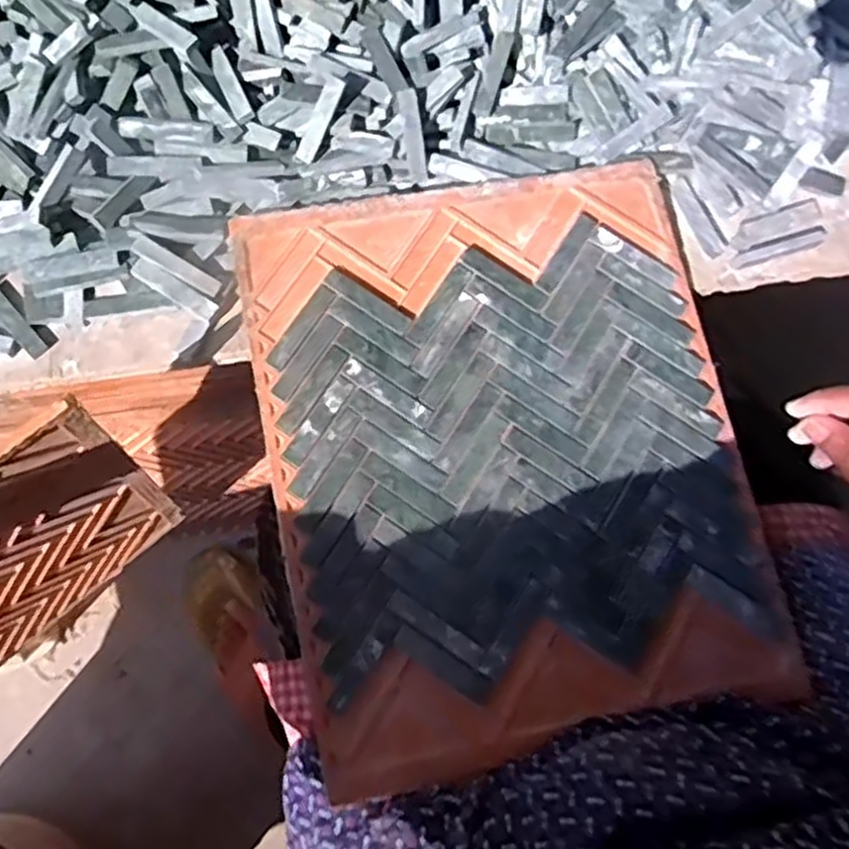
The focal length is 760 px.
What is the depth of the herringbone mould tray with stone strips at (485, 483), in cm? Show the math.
Edges: (366, 198), (486, 771)
Actual size ≈ 37.0 cm
Size in pixels = √((486 - 366)² + (771 - 198)²) = 585 px
Depth = focal length × actual size / size in pixels = 760 × 37.0 / 585 = 48.1 cm
